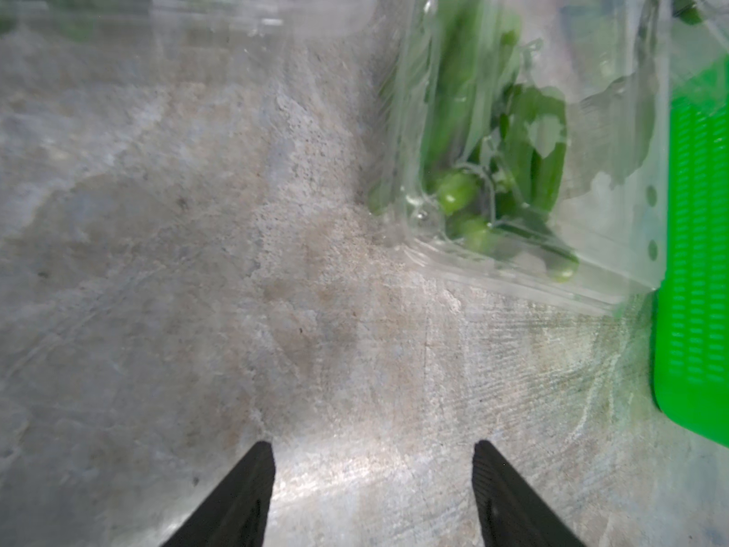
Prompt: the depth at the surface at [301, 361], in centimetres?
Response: 12.7 centimetres

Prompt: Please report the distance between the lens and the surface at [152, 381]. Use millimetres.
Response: 105 millimetres

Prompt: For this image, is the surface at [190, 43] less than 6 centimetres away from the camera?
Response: Nope

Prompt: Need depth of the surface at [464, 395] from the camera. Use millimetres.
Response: 163 millimetres

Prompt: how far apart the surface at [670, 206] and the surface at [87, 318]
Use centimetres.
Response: 41.2 centimetres

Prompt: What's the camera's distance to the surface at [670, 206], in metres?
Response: 0.271 metres

